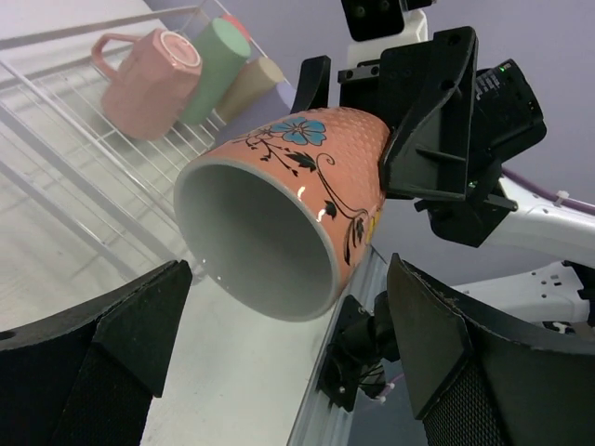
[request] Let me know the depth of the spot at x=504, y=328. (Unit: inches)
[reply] 2.9in
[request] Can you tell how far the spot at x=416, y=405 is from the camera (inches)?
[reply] 4.4in
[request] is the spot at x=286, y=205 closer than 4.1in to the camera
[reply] No
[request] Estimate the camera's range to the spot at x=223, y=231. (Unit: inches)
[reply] 7.2in
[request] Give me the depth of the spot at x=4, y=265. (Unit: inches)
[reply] 12.5in
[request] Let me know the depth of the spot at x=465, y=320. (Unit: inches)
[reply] 3.4in
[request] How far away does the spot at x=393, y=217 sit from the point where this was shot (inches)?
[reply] 31.4in
